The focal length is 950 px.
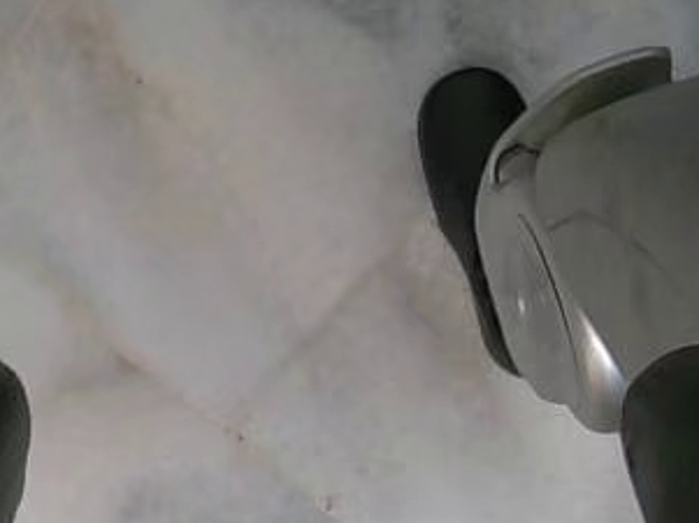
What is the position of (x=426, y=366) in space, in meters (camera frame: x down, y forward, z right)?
(0.066, 0.587, 0.047)

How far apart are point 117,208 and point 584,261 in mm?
427

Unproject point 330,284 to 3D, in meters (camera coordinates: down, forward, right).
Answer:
(0.015, 0.583, -0.012)

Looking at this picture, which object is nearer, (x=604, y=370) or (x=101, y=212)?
(x=604, y=370)

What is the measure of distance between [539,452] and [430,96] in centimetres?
22.9

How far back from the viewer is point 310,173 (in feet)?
1.884

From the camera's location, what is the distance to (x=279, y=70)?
566 mm

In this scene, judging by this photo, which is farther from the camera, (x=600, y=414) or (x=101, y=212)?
(x=101, y=212)

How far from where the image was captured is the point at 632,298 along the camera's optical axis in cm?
17.0

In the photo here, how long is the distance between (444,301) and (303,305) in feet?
0.286

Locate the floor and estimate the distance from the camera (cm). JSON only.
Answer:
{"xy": [163, 252], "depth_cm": 58.5}

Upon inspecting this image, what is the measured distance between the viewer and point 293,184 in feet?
1.890

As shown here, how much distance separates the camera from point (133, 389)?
599 millimetres

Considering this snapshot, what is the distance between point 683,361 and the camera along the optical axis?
0.097m

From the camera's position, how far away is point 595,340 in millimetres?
211

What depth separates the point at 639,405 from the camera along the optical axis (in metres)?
0.100

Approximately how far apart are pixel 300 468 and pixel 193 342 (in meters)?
0.107
